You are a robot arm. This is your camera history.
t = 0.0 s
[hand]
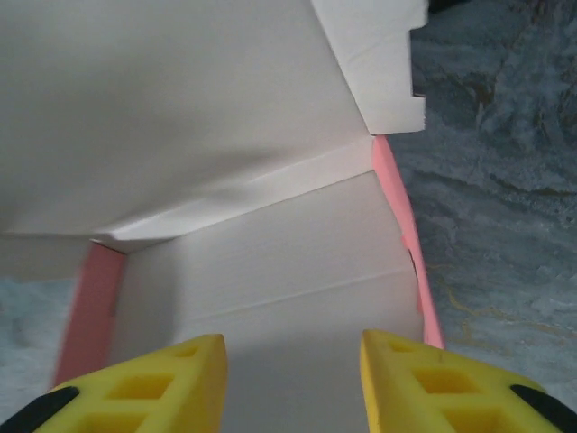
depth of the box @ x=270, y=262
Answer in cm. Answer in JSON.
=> {"estimate_cm": 21.2}
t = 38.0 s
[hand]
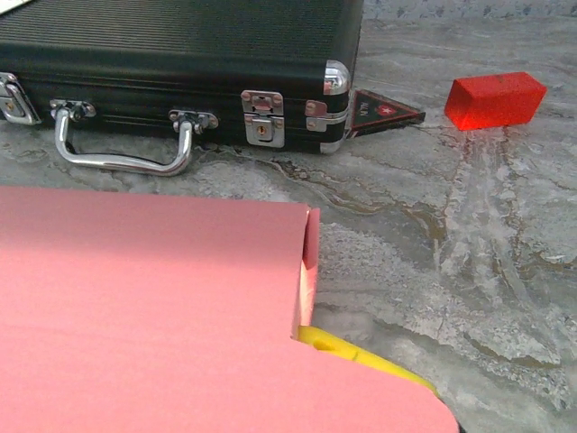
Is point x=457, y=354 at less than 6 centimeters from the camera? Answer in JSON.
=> {"estimate": false}
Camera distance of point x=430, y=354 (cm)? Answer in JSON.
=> {"estimate_cm": 15.7}
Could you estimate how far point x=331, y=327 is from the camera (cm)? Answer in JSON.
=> {"estimate_cm": 16.7}
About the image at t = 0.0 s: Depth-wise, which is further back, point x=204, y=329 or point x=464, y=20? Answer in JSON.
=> {"estimate": "point x=464, y=20"}
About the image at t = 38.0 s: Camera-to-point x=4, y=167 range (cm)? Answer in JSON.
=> {"estimate_cm": 25.6}
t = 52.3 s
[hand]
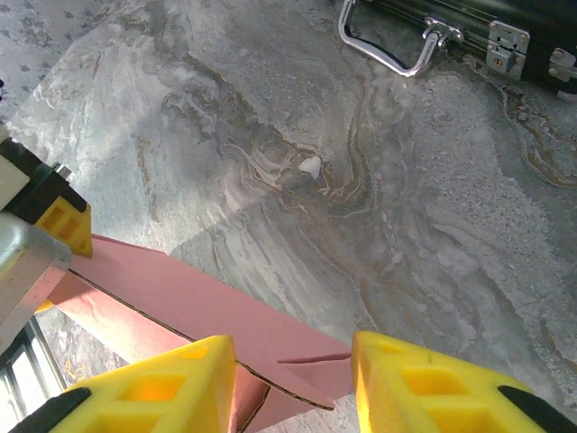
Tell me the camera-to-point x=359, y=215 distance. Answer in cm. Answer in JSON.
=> {"estimate_cm": 26.4}
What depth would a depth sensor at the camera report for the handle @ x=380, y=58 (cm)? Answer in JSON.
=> {"estimate_cm": 29.6}
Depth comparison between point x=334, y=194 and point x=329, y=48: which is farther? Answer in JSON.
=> {"estimate": "point x=329, y=48"}
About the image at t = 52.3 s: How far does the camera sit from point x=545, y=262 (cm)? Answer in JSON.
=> {"estimate_cm": 20.6}
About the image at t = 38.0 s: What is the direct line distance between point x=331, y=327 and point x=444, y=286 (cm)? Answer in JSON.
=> {"estimate_cm": 6.4}
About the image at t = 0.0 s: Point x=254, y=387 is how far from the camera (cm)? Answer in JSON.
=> {"estimate_cm": 18.0}
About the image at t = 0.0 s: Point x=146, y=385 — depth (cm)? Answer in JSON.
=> {"estimate_cm": 7.2}
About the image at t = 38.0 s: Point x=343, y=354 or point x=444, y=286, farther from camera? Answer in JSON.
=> {"estimate": "point x=444, y=286"}
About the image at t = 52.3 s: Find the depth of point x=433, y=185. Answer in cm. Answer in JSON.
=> {"estimate_cm": 24.9}
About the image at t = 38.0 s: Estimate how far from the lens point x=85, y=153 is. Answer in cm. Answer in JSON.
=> {"estimate_cm": 24.9}
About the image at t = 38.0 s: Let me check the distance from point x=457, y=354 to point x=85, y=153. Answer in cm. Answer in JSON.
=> {"estimate_cm": 26.3}
